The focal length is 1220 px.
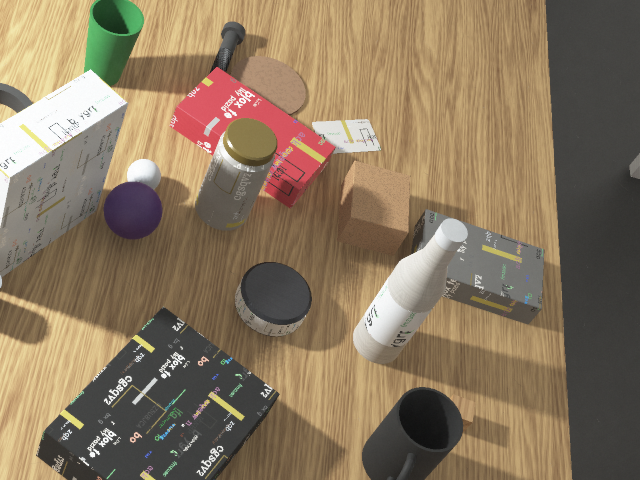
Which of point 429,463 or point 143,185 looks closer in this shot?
point 429,463

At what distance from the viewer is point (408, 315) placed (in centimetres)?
134.3

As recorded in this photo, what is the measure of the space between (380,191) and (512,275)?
19.5 centimetres

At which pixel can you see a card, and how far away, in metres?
(348, 135), 1.623 metres

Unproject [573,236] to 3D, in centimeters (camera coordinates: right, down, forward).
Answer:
(56.6, -0.8, 272.6)

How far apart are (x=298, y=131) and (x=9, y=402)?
513 mm

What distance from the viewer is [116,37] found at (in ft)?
4.77

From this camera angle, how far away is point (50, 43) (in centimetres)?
154.9

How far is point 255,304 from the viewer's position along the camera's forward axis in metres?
1.38

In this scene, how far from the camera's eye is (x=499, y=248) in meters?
1.54

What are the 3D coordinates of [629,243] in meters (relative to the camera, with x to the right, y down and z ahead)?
(0.702, 0.008, 2.770)

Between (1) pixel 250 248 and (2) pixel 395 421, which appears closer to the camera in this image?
(2) pixel 395 421

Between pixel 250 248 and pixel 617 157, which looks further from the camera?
pixel 617 157

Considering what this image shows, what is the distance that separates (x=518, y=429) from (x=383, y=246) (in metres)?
0.28

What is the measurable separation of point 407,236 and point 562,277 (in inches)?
45.96

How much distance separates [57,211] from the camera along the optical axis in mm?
1327

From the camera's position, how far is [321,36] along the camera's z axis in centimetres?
171.9

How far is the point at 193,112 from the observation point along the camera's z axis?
1.50 m
